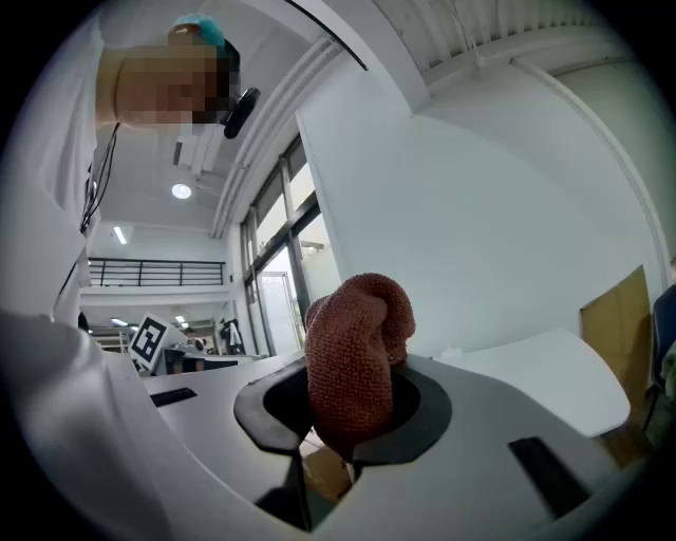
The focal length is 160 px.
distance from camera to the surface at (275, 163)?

The camera sees the surface at (275, 163) at a depth of 318 centimetres.

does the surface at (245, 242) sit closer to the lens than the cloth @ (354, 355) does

No.

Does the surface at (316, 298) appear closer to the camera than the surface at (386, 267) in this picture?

No.

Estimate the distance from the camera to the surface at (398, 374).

The surface at (398, 374) appears at a camera distance of 7 centimetres.

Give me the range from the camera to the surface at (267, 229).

The surface at (267, 229) has a depth from the camera of 334 centimetres.

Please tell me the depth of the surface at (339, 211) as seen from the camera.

The distance between the lens and the surface at (339, 211) is 136 centimetres.

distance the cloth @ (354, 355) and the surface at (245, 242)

In the real scene, the cloth @ (354, 355) and the surface at (245, 242) are separated by 516 centimetres, point to point.

